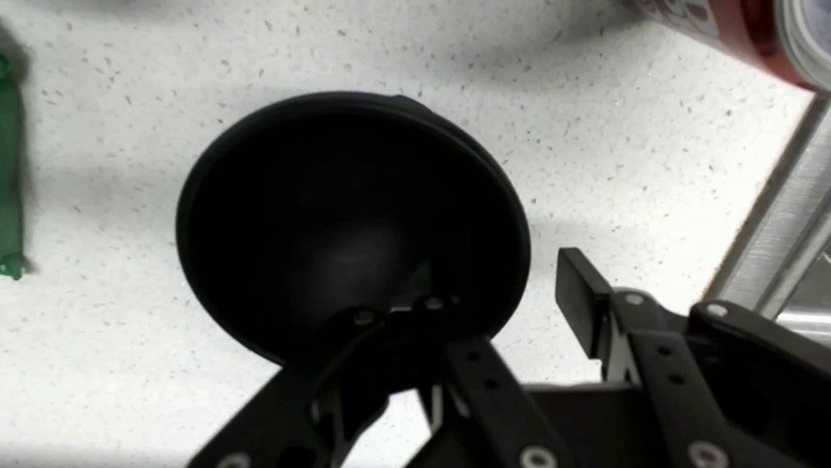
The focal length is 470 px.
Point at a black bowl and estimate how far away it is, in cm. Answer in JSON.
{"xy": [350, 208], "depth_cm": 19.1}
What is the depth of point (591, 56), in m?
0.185
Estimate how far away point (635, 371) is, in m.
0.093
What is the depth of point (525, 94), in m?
0.193
